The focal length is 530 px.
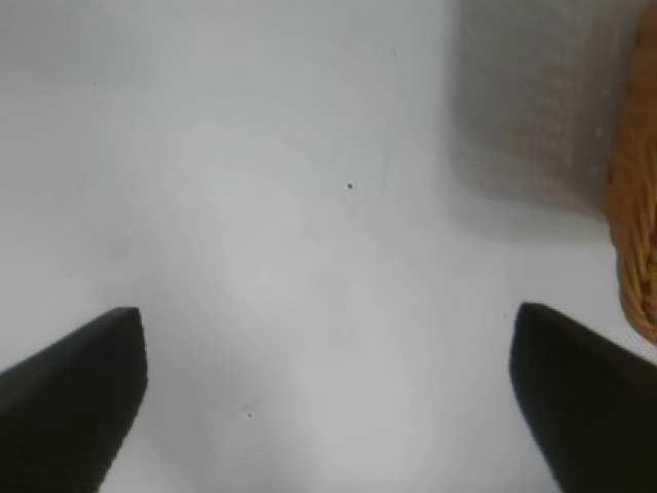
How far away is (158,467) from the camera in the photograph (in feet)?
1.169

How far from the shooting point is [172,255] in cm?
31.4

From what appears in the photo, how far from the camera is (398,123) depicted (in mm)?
291

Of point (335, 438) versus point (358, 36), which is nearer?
point (358, 36)

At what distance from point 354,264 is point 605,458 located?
9.05 inches

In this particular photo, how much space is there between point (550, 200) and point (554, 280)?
5.0 centimetres

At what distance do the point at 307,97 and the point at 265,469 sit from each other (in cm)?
24.4

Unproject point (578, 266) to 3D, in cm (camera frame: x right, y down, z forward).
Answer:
(14.4, 2.0, 31.5)

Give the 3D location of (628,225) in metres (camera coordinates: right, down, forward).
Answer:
(0.133, -0.003, 0.241)

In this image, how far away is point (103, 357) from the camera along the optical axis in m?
0.103

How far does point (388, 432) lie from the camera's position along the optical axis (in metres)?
0.349

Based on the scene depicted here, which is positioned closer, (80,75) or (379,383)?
(80,75)

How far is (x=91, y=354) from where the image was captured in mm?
99

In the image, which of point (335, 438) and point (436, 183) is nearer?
point (436, 183)

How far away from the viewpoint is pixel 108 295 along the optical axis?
32.1 cm

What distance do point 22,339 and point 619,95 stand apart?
0.375 metres

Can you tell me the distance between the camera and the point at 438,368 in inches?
13.21

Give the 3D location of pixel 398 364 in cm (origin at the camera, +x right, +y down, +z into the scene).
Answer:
(4.0, 8.3, 33.4)

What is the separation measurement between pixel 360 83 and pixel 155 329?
0.191 metres

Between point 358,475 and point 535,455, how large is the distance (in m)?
0.118

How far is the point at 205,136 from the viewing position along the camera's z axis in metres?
0.293
